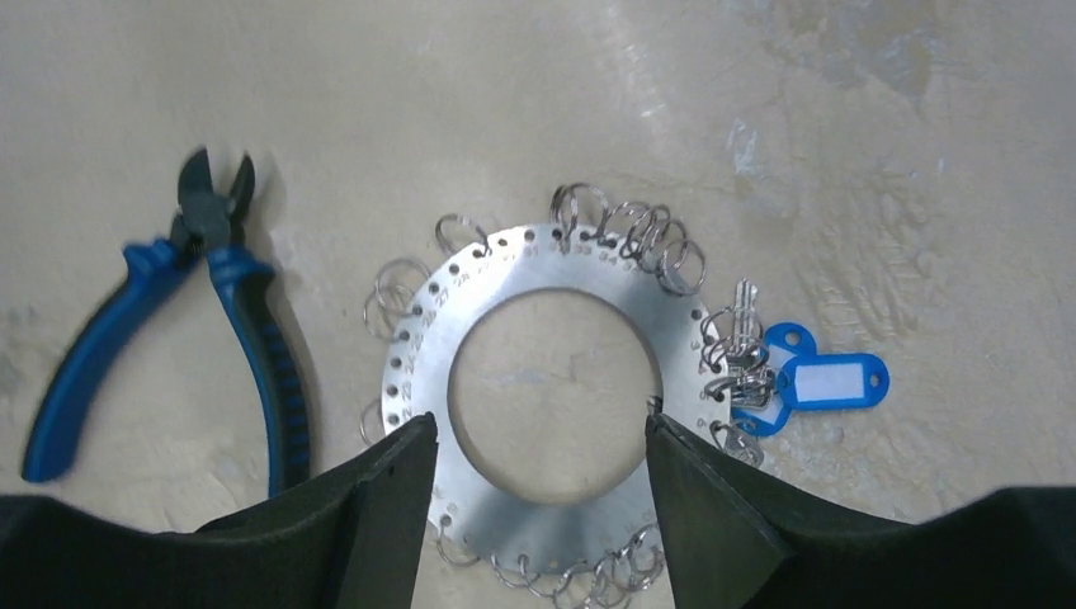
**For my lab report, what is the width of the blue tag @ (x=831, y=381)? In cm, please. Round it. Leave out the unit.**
2

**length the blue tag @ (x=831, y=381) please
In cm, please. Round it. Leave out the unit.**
5

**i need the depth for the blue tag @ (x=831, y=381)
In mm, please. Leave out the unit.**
220

